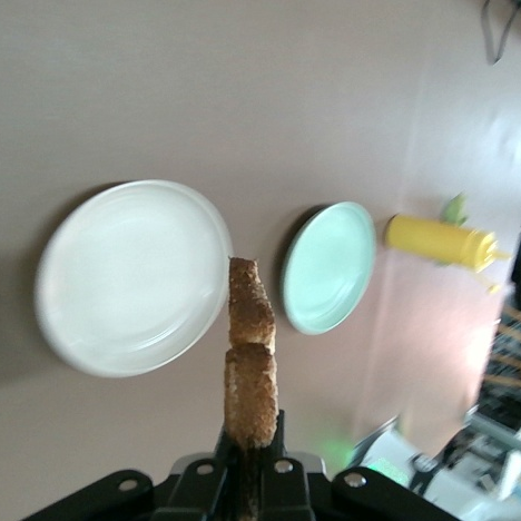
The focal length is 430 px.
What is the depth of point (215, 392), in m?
0.572
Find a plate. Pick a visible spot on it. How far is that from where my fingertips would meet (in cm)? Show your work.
Where the fingertips would meet: pixel (256, 434), depth ≈ 16.4 cm
Plate: pixel (131, 284), depth ≈ 42.1 cm
Ahead = object depth − fingertip depth = 42.1 − 16.4 = 25.7 cm
Right of the fingertips ≈ -13.8 cm
Down from the fingertips ≈ -5.0 cm
Total distance = √(ahead² + right² + down²) = √(25.7² + (-13.8)² + (-5.0)²) = 29.6 cm
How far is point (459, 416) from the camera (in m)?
1.442
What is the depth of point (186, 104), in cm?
42.8
